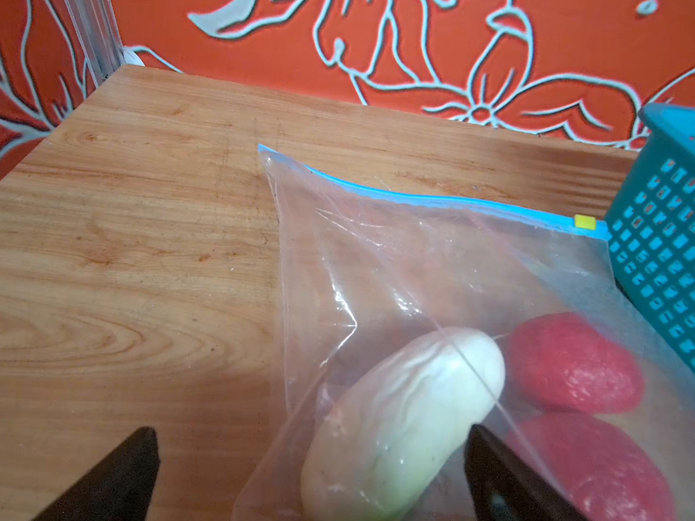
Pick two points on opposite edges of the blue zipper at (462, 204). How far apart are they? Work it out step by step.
True size ≈ 25.3 cm
Endpoints: (326, 179), (609, 231)
Size in pixels = √((609 − 326)² + (231 − 179)²) = 288 px
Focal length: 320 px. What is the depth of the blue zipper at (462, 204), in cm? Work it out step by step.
Depth = focal length × true size / size in pixels = 320 × 25.3 / 288 = 28.1 cm
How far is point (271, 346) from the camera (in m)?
0.202
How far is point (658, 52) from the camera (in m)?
0.374
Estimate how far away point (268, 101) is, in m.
0.387
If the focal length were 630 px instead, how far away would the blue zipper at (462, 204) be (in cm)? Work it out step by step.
Depth = focal length × true size / size in pixels = 630 × 25.3 / 288 = 55.3 cm
